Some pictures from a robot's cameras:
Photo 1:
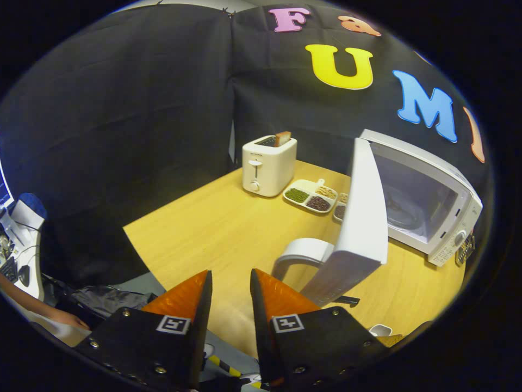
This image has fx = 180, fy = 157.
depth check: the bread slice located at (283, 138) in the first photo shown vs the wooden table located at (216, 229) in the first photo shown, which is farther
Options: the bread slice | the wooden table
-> the bread slice
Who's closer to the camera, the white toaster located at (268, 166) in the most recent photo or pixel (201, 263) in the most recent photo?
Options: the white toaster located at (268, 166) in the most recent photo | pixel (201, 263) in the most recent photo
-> pixel (201, 263) in the most recent photo
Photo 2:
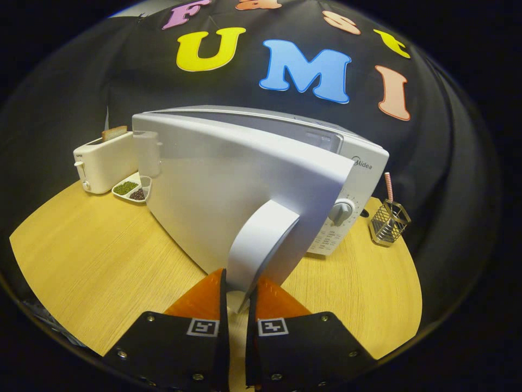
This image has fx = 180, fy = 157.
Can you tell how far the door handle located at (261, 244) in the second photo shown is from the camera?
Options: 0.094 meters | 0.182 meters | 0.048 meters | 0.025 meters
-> 0.094 meters
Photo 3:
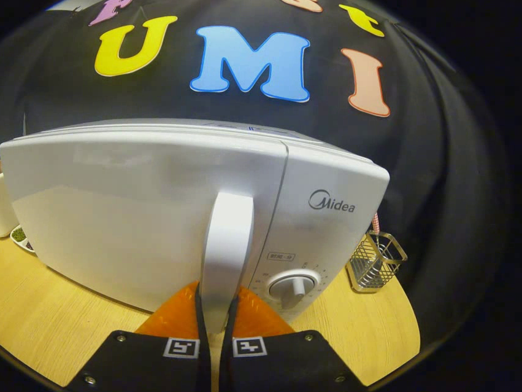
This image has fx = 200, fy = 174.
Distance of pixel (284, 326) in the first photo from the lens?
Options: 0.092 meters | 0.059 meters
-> 0.059 meters
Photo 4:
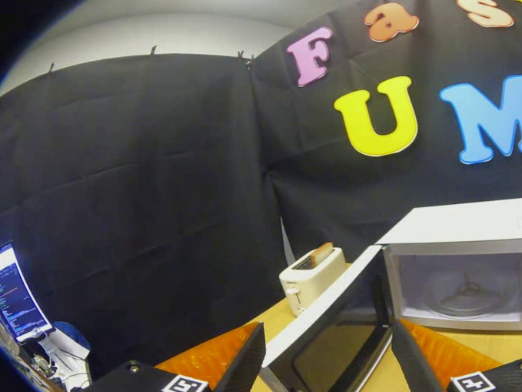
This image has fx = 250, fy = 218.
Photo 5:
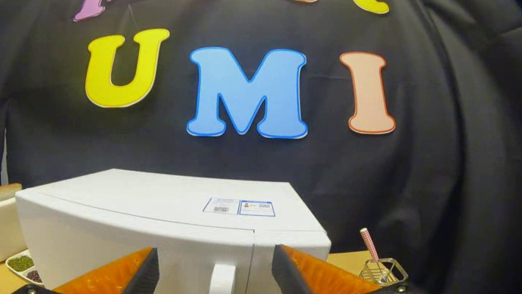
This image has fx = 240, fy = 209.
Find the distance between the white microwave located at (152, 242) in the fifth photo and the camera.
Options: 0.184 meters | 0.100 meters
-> 0.184 meters
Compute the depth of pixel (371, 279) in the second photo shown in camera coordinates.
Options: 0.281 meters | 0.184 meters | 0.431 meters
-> 0.281 meters
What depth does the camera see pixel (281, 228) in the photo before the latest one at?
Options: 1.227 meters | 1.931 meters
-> 1.227 meters
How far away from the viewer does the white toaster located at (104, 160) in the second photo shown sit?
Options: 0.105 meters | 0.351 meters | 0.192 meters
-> 0.351 meters
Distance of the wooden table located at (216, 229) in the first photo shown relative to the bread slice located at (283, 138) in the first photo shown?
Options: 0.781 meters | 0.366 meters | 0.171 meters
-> 0.366 meters
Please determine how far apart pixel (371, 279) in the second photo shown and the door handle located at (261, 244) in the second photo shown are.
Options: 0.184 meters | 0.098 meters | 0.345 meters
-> 0.345 meters
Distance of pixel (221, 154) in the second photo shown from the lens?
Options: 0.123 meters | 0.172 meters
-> 0.123 meters
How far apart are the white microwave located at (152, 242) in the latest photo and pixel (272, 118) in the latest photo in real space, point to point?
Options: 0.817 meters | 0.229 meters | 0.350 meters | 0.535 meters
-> 0.535 meters
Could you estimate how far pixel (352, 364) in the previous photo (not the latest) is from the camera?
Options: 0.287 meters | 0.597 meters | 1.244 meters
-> 0.287 meters
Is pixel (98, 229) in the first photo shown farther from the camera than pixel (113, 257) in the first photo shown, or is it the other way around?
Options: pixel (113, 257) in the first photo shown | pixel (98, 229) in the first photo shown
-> pixel (113, 257) in the first photo shown
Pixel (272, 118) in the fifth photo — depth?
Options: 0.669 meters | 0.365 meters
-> 0.669 meters
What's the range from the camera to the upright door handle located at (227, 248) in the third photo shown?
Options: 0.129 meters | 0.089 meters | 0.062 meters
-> 0.089 meters
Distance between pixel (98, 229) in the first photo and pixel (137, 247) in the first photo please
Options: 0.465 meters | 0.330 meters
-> 0.465 meters
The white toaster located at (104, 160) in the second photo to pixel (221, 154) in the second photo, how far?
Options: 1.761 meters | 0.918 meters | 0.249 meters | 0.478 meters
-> 0.478 meters
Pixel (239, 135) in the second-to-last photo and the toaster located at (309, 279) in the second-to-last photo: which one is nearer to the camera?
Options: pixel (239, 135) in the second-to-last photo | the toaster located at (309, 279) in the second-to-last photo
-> the toaster located at (309, 279) in the second-to-last photo
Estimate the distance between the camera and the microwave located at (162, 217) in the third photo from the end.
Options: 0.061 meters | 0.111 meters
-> 0.111 meters
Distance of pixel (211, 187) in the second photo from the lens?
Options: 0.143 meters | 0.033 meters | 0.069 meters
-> 0.143 meters
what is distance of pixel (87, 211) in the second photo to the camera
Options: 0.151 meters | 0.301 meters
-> 0.301 meters
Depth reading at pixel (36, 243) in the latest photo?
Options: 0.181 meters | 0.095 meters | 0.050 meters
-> 0.181 meters
